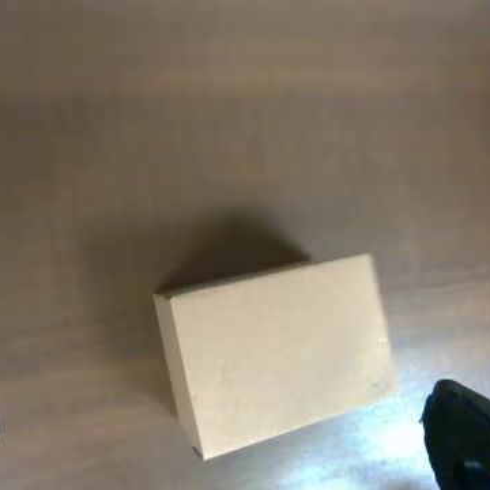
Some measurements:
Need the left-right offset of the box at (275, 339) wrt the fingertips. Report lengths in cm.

5.2 centimetres right

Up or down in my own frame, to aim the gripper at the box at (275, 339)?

down

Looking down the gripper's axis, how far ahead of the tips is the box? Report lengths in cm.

~23.8 centimetres

